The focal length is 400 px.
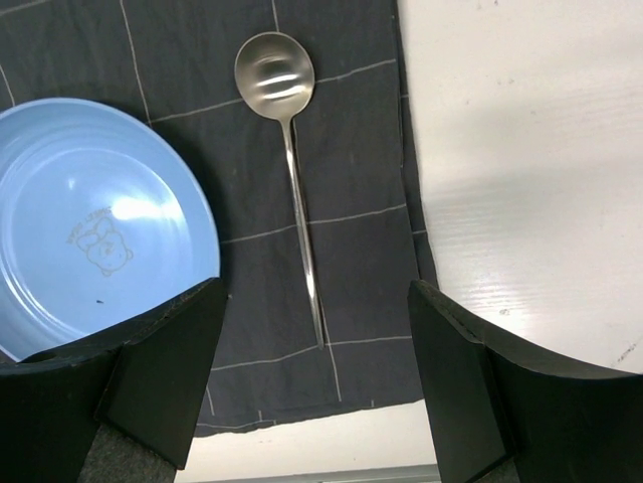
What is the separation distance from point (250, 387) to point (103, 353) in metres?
0.236

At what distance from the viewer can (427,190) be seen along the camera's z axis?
0.866ft

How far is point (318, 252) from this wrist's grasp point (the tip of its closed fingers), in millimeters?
126

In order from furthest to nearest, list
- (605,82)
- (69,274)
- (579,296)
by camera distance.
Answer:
(69,274) > (579,296) > (605,82)

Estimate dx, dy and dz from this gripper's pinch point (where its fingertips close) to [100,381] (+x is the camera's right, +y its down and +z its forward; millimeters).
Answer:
(-36, 7, -78)

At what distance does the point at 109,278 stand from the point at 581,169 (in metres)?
0.338

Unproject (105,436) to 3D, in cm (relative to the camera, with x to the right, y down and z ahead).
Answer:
(-4.2, 3.7, 7.3)

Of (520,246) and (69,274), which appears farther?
(69,274)

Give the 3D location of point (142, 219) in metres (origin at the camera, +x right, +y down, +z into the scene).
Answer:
(-0.135, -0.013, 0.282)

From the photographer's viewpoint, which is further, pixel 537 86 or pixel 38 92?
pixel 38 92

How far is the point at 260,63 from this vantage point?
241mm

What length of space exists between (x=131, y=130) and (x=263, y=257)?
119mm

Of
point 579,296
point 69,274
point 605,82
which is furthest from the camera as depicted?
point 69,274

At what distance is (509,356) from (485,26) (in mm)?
233

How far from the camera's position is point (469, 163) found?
0.258m

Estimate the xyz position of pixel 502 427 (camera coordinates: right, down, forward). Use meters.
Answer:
(0.030, 0.033, 0.069)

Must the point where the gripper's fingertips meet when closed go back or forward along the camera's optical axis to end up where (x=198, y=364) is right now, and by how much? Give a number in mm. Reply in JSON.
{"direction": "back", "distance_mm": 28}

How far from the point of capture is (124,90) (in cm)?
26.5

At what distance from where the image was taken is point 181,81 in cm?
26.1

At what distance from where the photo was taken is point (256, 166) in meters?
0.266

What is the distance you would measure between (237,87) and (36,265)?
204mm

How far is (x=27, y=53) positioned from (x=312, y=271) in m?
0.246

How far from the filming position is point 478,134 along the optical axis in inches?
10.00

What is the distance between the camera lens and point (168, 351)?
0.328 ft

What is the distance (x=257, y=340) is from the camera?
0.287m

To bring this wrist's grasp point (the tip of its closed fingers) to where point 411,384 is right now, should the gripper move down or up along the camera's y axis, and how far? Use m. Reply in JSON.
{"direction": "down", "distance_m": 0.086}

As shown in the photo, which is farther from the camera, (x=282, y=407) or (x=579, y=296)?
(x=282, y=407)
